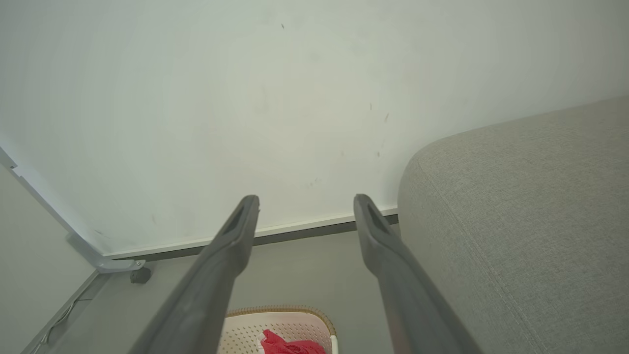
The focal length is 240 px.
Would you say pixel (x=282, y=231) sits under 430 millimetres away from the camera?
No.

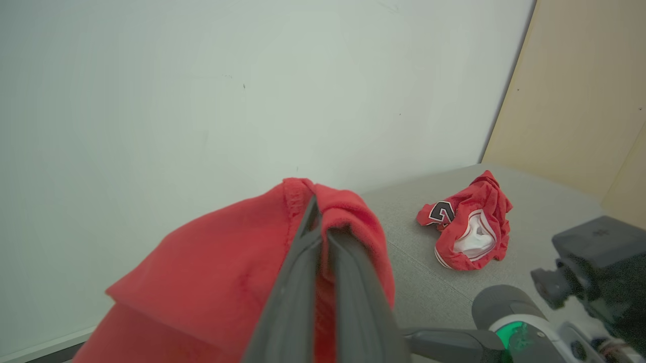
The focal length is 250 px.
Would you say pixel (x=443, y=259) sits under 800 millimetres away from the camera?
Yes.

